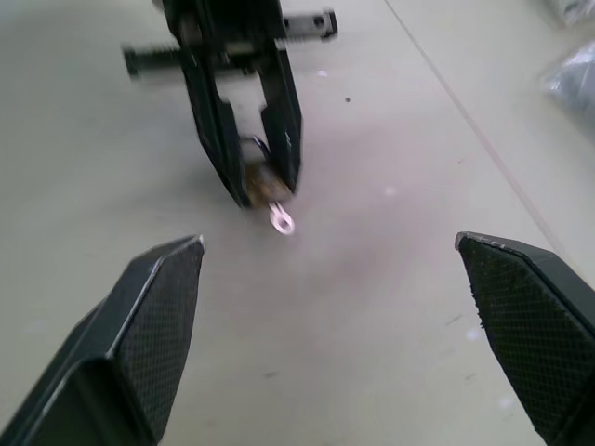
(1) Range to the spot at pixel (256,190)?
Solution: Around 6.9 in.
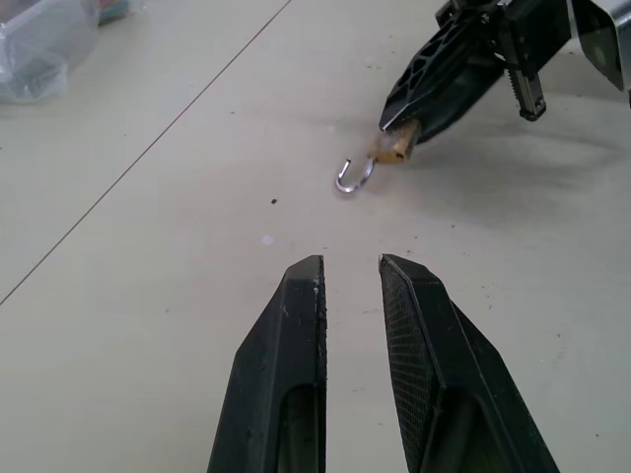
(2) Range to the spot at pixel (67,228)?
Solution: Around 7.9 in.
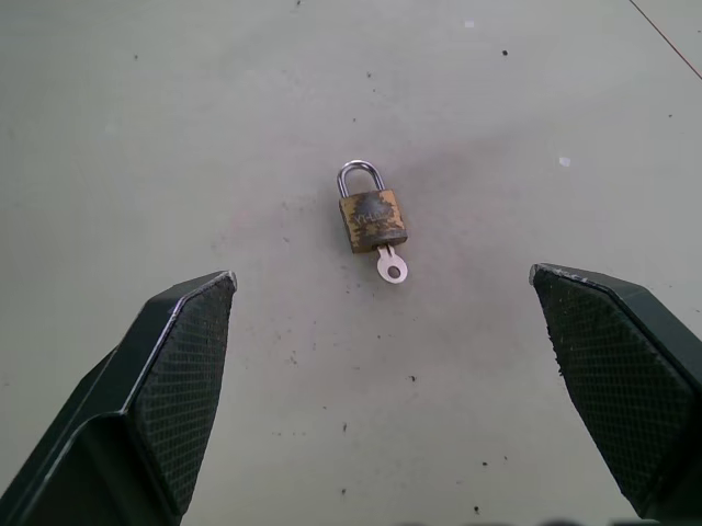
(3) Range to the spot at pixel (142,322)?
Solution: Around 2.8 in.
